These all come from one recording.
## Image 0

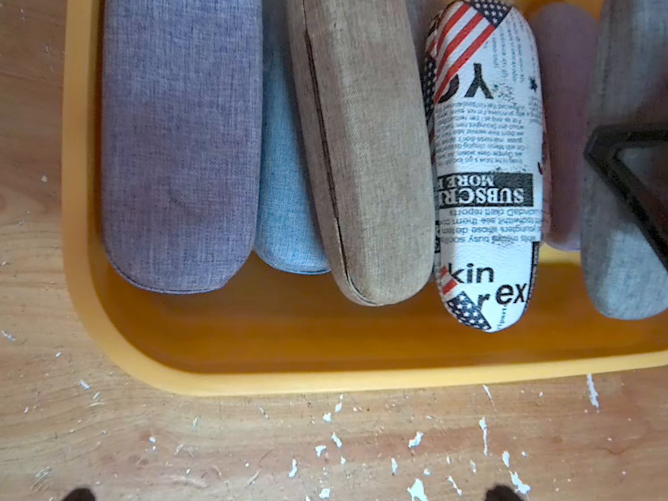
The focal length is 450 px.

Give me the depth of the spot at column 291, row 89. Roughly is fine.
8 inches
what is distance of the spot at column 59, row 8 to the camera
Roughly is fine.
8 inches
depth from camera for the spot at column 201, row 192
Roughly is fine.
7 inches
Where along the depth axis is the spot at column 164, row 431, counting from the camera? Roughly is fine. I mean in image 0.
9 inches
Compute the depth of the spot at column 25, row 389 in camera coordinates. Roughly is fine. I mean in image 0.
7 inches
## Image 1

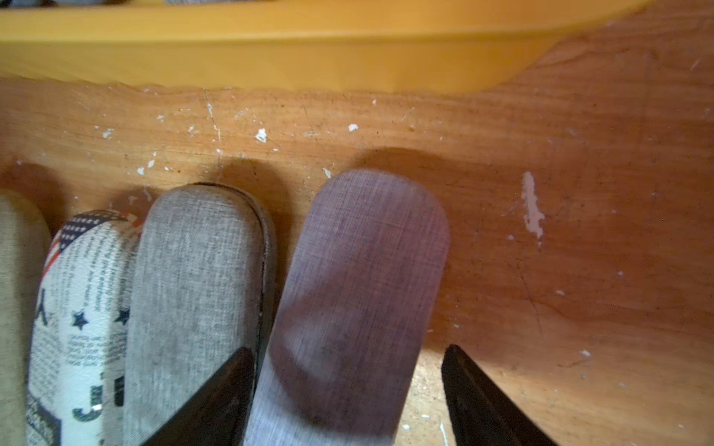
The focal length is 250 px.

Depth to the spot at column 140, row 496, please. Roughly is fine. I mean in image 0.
8 inches
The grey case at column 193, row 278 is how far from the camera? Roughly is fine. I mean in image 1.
4 inches
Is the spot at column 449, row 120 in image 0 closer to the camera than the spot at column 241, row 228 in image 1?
no
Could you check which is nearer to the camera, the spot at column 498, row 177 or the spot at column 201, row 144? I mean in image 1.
the spot at column 498, row 177
